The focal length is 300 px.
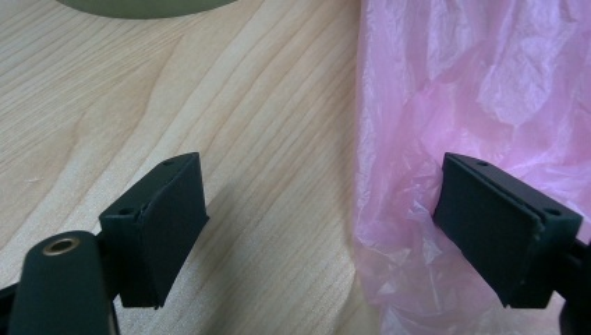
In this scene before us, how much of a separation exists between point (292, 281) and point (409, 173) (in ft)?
0.166

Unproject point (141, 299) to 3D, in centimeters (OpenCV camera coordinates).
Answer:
(-3.3, 2.9, 6.5)

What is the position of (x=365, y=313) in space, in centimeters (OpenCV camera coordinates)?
(2.1, 4.3, 8.9)

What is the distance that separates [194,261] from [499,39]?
149 millimetres

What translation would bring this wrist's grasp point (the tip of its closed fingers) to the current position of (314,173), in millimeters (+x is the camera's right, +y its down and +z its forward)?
(-3, -4, -3)

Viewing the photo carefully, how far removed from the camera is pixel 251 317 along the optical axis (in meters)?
0.090

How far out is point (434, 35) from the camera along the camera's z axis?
0.127m

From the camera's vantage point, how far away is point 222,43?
0.138 meters

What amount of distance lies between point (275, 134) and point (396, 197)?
0.050 meters

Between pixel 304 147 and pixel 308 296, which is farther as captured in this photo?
pixel 304 147

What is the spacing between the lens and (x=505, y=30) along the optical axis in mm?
130

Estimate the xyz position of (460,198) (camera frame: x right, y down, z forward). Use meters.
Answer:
(0.047, 0.009, 0.085)

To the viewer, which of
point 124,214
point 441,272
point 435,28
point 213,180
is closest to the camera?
point 124,214

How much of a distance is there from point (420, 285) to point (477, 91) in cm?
7.5

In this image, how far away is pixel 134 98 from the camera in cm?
12.4

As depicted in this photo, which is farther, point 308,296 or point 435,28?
point 435,28

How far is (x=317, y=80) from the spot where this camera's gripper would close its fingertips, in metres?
0.047

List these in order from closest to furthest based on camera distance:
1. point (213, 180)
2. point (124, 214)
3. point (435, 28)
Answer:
point (124, 214) < point (213, 180) < point (435, 28)

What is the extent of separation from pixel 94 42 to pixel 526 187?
0.175 meters

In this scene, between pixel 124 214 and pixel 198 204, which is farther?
pixel 198 204

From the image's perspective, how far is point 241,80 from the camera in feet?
0.422

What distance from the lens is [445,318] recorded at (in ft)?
0.265

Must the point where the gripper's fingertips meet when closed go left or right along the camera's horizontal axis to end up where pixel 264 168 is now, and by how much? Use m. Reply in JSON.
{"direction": "left", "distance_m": 0.022}

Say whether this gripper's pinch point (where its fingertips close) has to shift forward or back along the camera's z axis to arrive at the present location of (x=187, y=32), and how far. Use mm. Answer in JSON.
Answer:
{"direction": "forward", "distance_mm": 29}

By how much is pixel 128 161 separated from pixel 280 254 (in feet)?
0.217

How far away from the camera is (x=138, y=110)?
4.78 inches

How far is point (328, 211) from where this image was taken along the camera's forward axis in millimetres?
104
